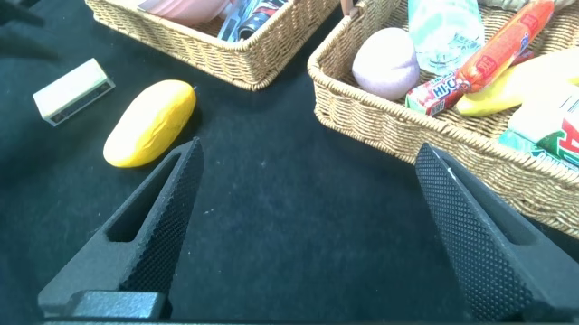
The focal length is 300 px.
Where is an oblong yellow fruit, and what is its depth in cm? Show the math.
Position in the image: (156, 116)
Endpoints: (118, 166), (182, 81)
Apparent size = sqrt((182 - 118)^2 + (166 - 81)^2) = 106 px
Physical size ≈ 11.6 cm
Distance = focal length * physical size / apparent size = 300 * 11.6 / 106 = 32.8 cm
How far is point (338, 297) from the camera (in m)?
0.230
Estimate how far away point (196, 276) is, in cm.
26.0
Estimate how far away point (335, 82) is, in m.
0.253
